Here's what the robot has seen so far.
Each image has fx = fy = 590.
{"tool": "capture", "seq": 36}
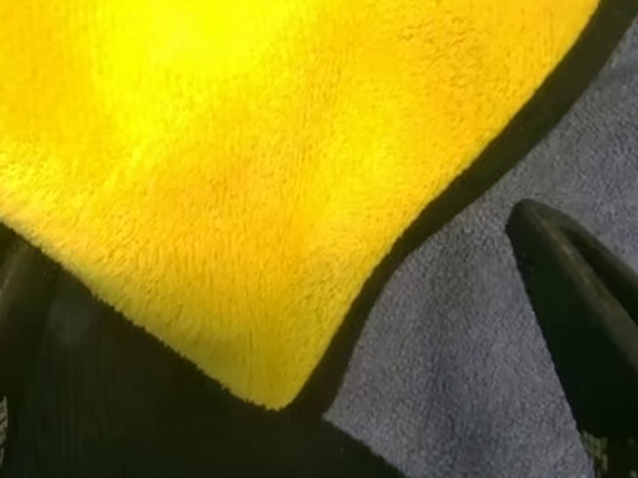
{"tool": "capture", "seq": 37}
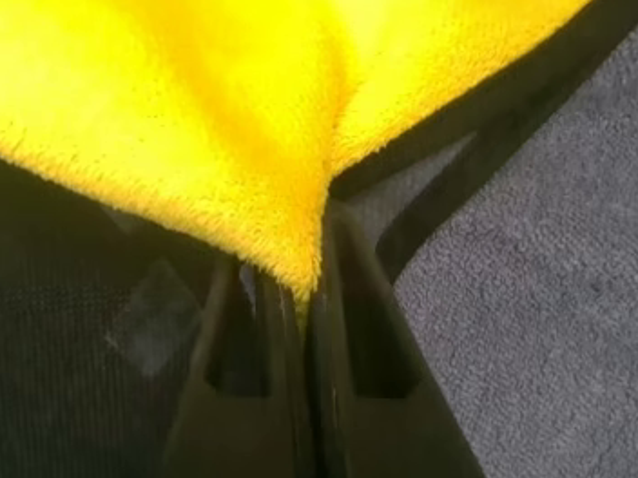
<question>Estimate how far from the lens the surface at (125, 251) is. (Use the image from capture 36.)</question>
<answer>~10.4 centimeters</answer>
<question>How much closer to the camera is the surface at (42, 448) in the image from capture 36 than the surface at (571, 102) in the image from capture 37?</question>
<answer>4.8 centimeters</answer>
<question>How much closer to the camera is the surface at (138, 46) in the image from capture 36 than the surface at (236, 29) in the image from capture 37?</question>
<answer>3.5 centimeters</answer>
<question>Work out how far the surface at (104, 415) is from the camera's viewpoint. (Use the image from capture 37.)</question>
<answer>~15.6 centimeters</answer>
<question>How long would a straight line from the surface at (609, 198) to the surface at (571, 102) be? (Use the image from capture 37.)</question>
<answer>~3.0 centimeters</answer>
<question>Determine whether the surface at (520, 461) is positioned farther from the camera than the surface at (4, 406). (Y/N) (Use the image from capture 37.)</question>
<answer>Y</answer>
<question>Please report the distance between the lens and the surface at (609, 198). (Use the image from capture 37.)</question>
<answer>~18.3 centimeters</answer>
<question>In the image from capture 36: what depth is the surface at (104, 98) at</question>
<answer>~10.2 centimeters</answer>
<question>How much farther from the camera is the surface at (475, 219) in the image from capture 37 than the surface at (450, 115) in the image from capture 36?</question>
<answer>4.1 centimeters</answer>
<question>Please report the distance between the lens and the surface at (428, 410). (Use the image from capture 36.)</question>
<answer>~15.6 centimeters</answer>
